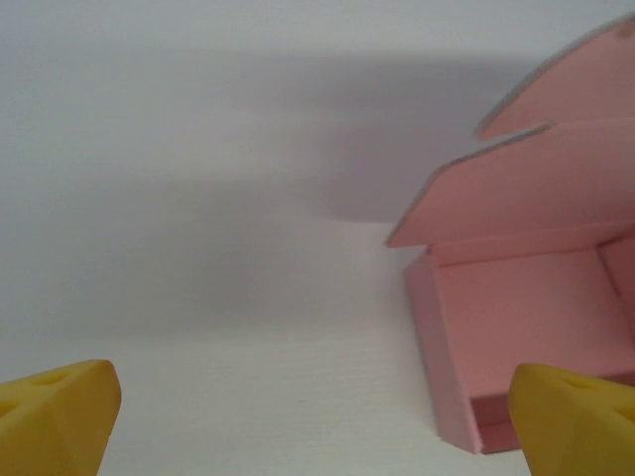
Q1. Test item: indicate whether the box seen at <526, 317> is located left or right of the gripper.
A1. right

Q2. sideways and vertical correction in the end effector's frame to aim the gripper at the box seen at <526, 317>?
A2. right: 0.137m; down: 0.089m

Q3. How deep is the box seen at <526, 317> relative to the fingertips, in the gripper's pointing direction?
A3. 0.141m

